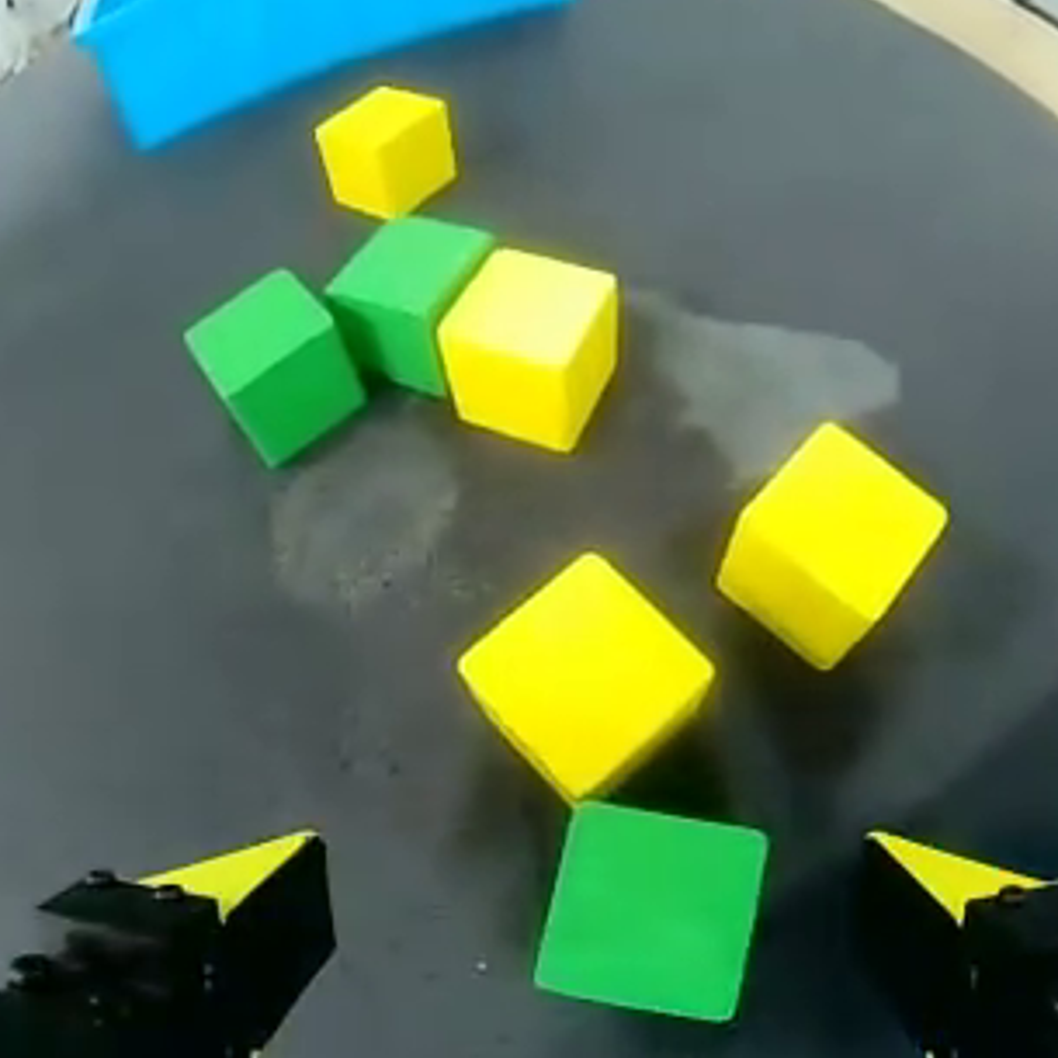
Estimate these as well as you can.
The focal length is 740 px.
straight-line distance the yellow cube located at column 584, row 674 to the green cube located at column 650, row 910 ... 37 millimetres
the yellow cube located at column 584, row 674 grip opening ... 31 millimetres
